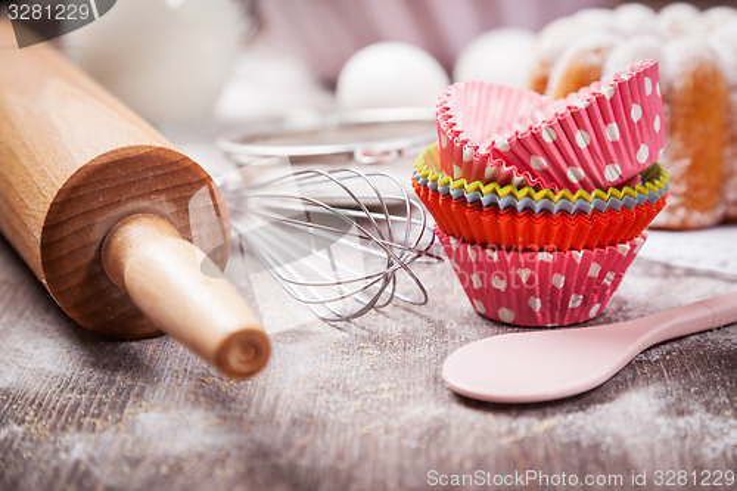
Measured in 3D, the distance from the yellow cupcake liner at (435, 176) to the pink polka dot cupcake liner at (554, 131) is 37 mm.
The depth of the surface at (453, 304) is 353 mm.
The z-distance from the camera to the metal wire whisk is 361 mm.
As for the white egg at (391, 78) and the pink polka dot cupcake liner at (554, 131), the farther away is the white egg.
